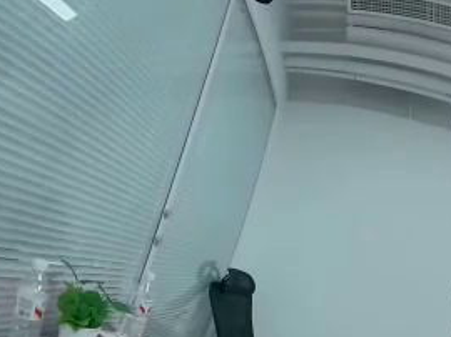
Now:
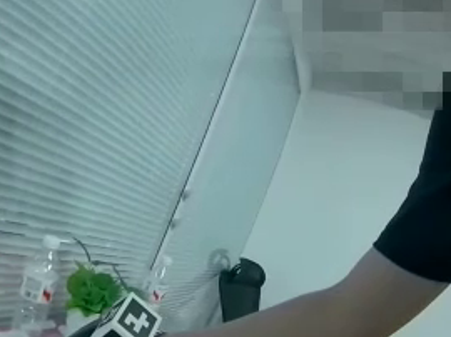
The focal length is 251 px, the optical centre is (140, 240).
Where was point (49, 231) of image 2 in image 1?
[38, 254]
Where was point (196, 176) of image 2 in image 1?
[175, 194]
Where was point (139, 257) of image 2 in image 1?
[125, 274]
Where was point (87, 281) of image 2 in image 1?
[76, 298]
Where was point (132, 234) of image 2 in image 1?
[118, 251]
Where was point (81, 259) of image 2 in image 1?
[69, 279]
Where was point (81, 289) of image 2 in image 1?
[70, 306]
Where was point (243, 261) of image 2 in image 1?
[231, 271]
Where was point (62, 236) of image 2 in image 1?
[50, 258]
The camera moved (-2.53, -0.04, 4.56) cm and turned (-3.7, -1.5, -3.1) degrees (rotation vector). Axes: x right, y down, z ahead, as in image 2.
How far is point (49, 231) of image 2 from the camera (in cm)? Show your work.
Match in image 1: (38, 254)
Lens distortion: small
Corrected for the turn = (38, 254) rotated by (3.7, 1.5, 3.1) degrees = (45, 232)
Parallax in x = 45 - 49 = -4 px, too small to triangulate
Depth ≈ 52.8 cm
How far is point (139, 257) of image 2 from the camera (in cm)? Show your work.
Match in image 1: (125, 274)
Lens distortion: small
Corrected for the turn = (125, 274) rotated by (3.7, 1.5, 3.1) degrees = (130, 257)
Parallax in x = 130 - 139 = -9 px, too small to triangulate
Depth ≈ 83.3 cm
